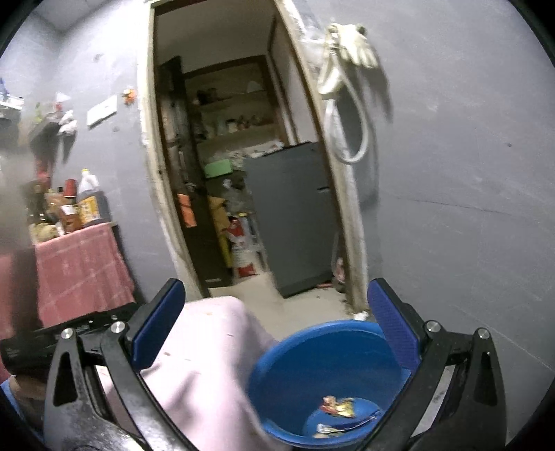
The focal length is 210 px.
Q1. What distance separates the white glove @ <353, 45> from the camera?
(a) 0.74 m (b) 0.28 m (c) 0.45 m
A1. c

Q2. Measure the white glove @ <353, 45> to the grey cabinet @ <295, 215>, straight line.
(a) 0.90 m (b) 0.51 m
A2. a

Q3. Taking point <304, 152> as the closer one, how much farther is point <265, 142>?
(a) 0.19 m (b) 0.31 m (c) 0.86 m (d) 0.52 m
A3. c

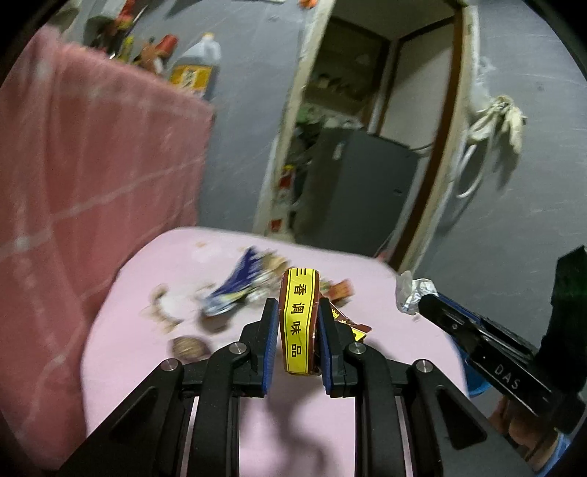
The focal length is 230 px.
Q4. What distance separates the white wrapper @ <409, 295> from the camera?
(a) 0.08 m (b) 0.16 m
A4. b

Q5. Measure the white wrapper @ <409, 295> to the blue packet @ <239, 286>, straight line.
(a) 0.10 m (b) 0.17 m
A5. b

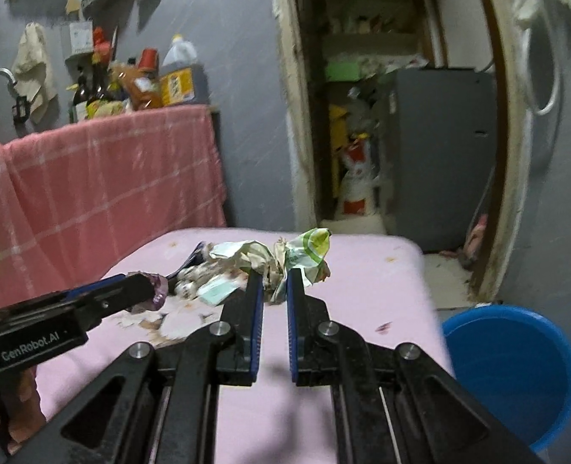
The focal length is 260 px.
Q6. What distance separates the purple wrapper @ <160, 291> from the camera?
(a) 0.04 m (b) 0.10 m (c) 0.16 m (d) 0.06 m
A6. c

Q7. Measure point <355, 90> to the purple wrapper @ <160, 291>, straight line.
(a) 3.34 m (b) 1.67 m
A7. b

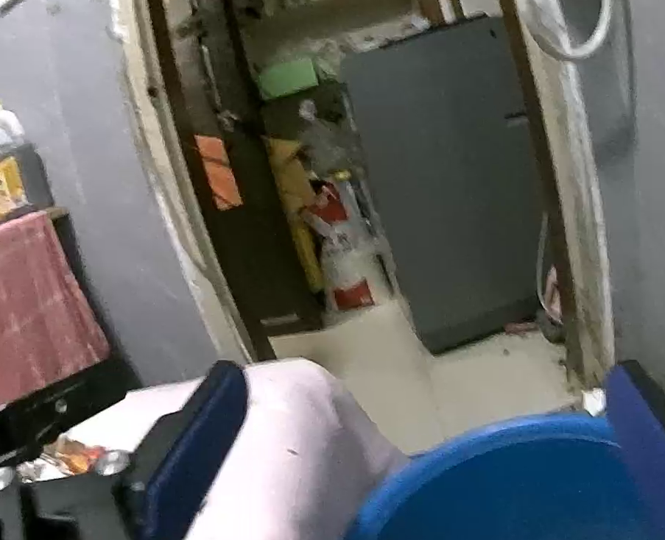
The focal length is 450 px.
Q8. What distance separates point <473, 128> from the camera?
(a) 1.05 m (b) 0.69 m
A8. a

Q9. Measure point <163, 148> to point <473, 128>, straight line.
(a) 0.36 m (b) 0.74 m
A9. b

